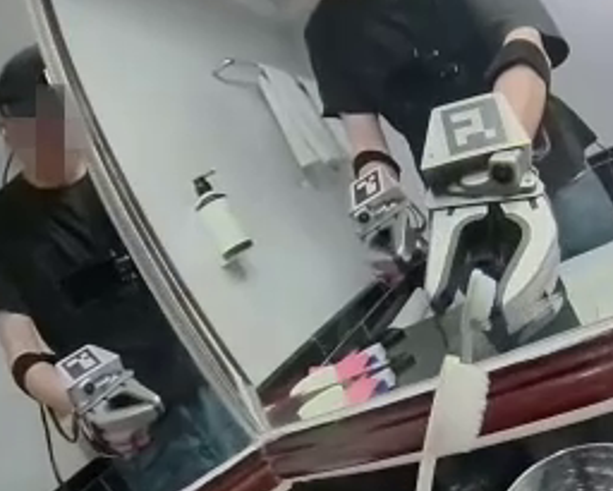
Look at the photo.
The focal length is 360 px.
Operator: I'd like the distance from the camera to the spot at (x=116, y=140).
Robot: Approximately 0.679 meters.
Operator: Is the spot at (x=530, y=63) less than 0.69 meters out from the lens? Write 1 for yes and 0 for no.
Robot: 1
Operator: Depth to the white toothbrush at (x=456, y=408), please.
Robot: Approximately 0.100 meters.
